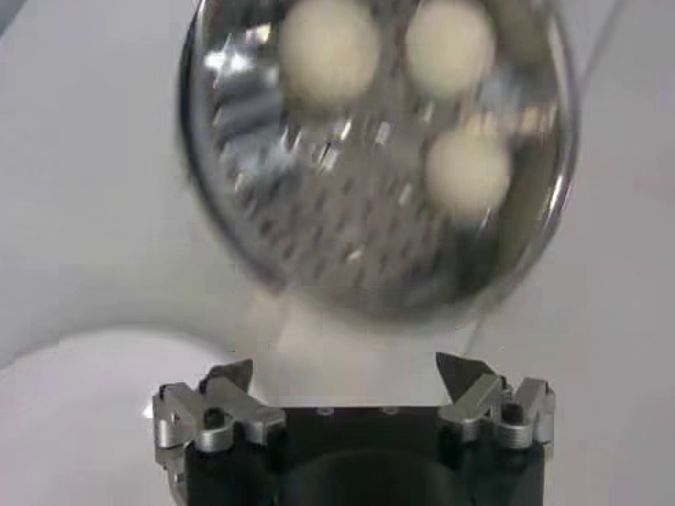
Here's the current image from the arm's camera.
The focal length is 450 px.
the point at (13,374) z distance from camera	36.5 cm.
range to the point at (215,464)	13.6 cm.
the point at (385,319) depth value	30.1 cm.
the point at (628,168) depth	55.2 cm.
